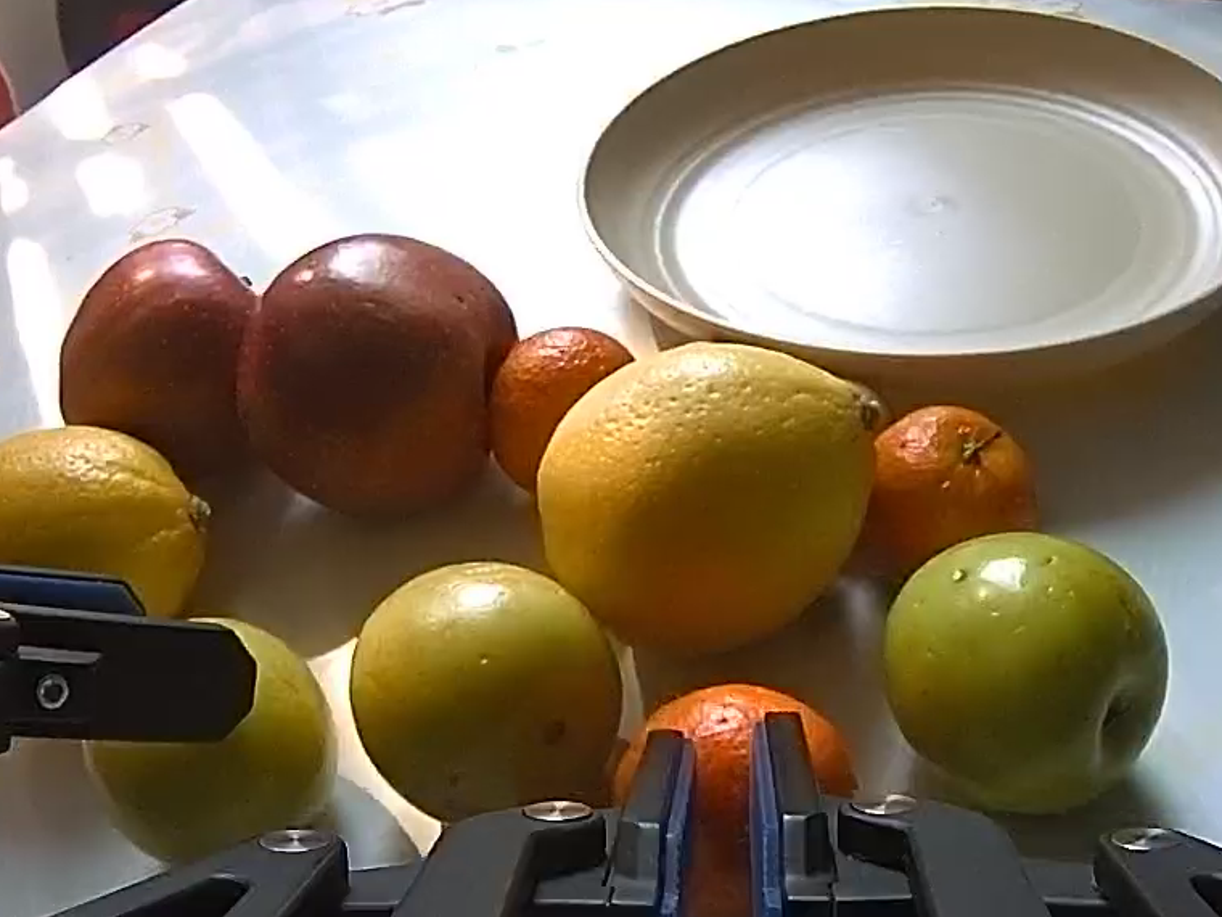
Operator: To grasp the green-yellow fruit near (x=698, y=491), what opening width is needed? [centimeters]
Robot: 5.8 centimeters
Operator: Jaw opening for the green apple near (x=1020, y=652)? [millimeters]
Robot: 45 millimeters
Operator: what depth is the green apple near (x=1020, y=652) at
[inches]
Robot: 6.9 inches
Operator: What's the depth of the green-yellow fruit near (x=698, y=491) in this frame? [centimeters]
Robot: 20.4 centimeters
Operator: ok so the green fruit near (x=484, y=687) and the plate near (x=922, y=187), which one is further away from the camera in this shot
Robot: the plate
